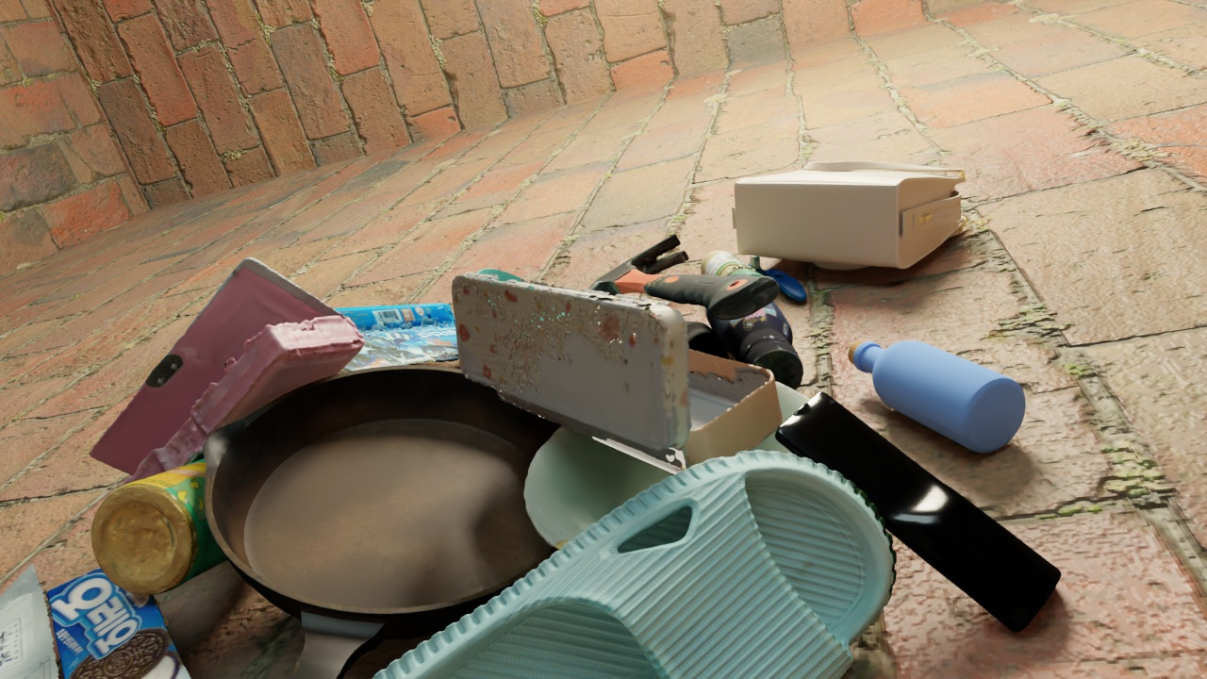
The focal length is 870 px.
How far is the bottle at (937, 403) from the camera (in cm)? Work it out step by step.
Edge pixels: (849, 352), (1020, 427)
Real size ≈ 12.0 cm
Size in pixels = sqrt((1020 - 849)^2 + (427 - 352)^2) = 187 px
Distance from the camera = focal length * real size / size in pixels = 870 * 12.0 / 187 = 55.8 cm
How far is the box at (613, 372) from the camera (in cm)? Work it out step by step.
Edge pixels: (452, 286), (776, 426)
Real size ≈ 21.3 cm
Size in pixels = sqrt((776 - 452)^2 + (426 - 286)^2) = 353 px
Distance from the camera = focal length * real size / size in pixels = 870 * 21.3 / 353 = 52.5 cm
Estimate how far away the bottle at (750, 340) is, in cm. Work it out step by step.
Edge pixels: (768, 303), (794, 389)
Real size ≈ 7.1 cm
Size in pixels = sqrt((794 - 768)^2 + (389 - 303)^2) = 90 px
Distance from the camera = focal length * real size / size in pixels = 870 * 7.1 / 90 = 68.6 cm
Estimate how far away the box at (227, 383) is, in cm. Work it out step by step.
Edge pixels: (291, 282), (131, 480)
Real size ≈ 19.0 cm
Size in pixels = sqrt((291 - 131)^2 + (480 - 282)^2) = 255 px
Distance from the camera = focal length * real size / size in pixels = 870 * 19.0 / 255 = 64.8 cm
